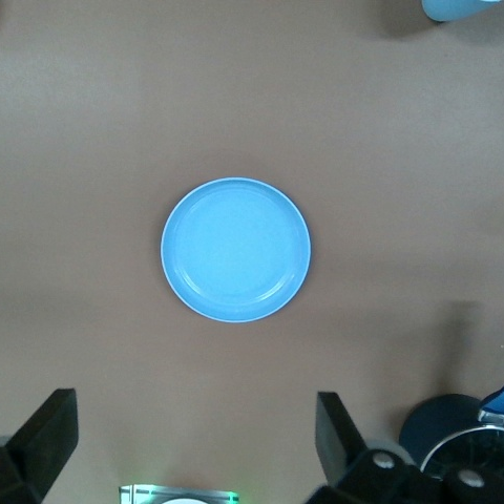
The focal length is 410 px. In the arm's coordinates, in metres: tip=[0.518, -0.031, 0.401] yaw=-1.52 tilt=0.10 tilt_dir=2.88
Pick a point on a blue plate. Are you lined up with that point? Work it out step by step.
Blue plate: pixel (235, 238)
Going straight down, the gripper lands at: (225, 234)
Gap right in the picture: about 0.014 m
Gap up in the picture: about -0.006 m
Picture right, in the arm's axes = (cos(yaw), sin(yaw)) = (cos(-1.52), sin(-1.52)) = (0.051, -0.999)
Picture up, in the arm's axes = (-sin(yaw), cos(yaw)) = (0.999, 0.051)
Move = gap right * picture right + gap up * picture up = 0.014 * (0.051, -0.999) + (-0.006) * (0.999, 0.051) = (-0.005, -0.014) m
New position = tip + move = (0.518, -0.031) + (-0.005, -0.014) = (0.513, -0.045) m
Distance to move = sqrt((-0.005)^2 + (-0.014)^2) = 0.015 m
Lined up (within 0.02 m)? 0.015 < 0.02, so yes
